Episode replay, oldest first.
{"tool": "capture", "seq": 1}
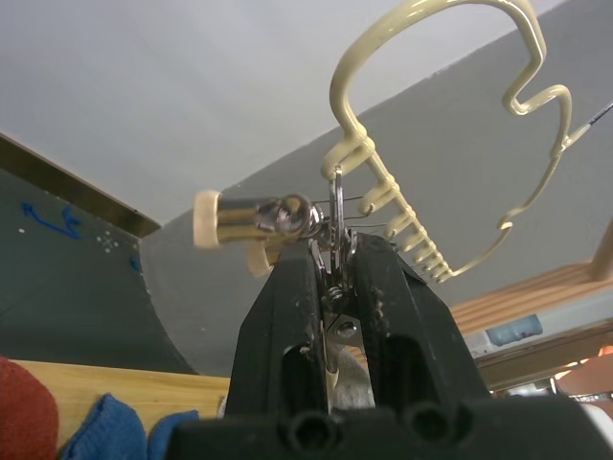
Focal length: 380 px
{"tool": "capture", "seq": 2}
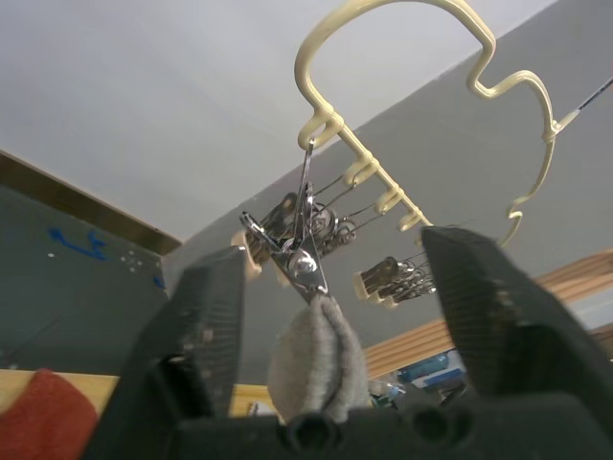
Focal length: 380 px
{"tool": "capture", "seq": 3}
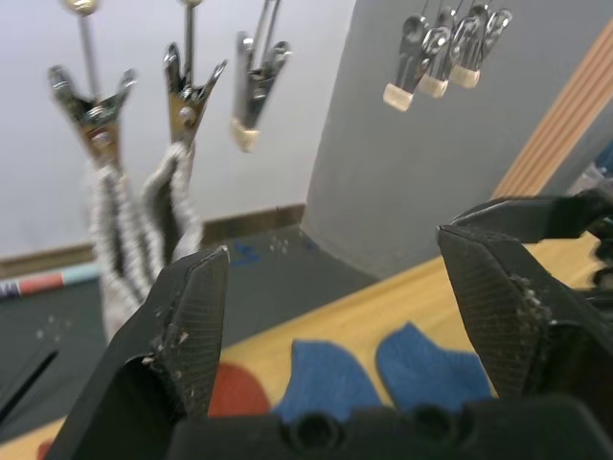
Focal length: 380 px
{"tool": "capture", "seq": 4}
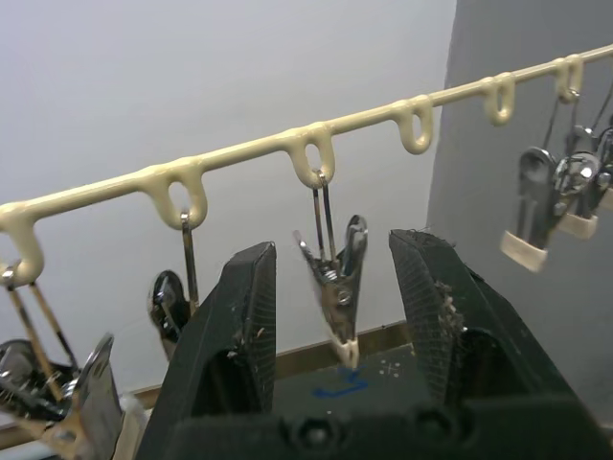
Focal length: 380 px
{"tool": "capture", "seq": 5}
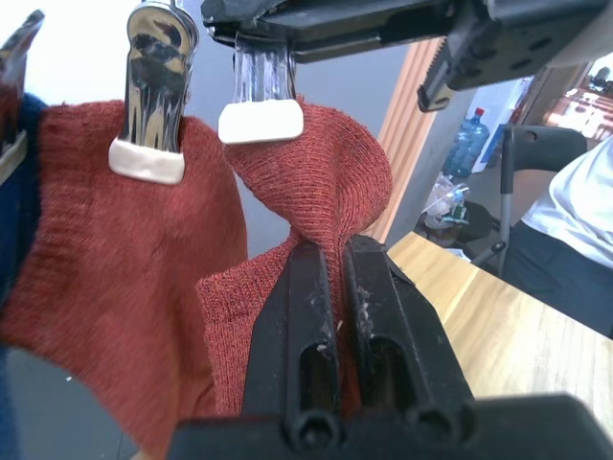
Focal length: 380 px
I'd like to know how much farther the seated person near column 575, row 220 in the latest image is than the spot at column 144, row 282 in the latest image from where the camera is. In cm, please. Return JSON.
{"estimate_cm": 71.0}
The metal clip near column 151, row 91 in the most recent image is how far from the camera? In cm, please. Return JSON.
{"estimate_cm": 10.5}
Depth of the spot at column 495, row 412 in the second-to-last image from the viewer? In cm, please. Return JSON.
{"estimate_cm": 5.2}
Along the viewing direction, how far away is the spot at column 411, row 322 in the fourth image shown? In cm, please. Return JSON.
{"estimate_cm": 9.1}
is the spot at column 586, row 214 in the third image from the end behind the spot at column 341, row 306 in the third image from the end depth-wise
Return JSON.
{"estimate": false}
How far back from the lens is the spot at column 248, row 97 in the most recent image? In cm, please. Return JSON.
{"estimate_cm": 10.0}
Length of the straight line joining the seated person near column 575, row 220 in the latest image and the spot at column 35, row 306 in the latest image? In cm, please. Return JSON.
{"estimate_cm": 98.1}
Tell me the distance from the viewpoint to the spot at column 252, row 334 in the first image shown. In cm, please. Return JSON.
{"estimate_cm": 6.9}
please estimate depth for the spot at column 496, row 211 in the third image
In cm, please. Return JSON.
{"estimate_cm": 17.6}
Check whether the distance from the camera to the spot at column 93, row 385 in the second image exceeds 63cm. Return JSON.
{"estimate": false}
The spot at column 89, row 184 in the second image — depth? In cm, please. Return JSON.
{"estimate_cm": 101.4}
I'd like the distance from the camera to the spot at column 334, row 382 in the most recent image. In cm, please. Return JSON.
{"estimate_cm": 6.1}
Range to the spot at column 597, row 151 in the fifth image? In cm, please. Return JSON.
{"estimate_cm": 84.3}
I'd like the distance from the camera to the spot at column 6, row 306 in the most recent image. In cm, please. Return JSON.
{"estimate_cm": 11.6}
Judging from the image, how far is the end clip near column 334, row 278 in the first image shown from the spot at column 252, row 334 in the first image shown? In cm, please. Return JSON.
{"estimate_cm": 3.6}
